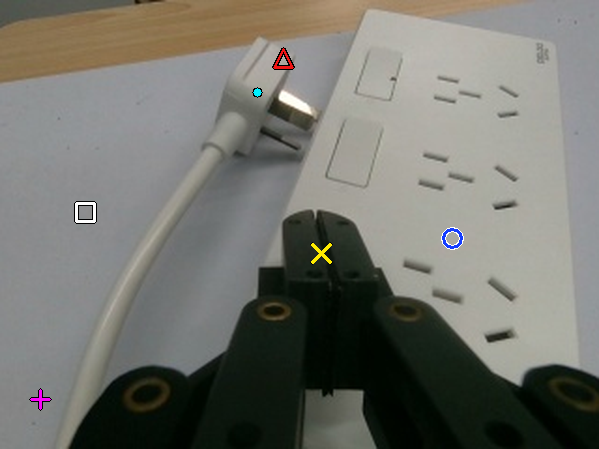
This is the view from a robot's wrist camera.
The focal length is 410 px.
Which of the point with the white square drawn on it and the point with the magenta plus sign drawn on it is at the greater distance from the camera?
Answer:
point with the white square drawn on it
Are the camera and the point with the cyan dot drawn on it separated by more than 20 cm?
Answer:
nope
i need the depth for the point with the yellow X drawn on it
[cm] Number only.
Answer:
8.7
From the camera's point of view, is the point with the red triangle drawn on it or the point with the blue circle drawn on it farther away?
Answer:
point with the red triangle drawn on it
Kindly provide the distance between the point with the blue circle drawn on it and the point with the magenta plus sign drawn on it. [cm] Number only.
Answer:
13.2
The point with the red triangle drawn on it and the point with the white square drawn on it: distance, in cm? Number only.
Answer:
9.7
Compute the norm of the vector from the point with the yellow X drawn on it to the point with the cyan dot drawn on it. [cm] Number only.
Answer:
8.0
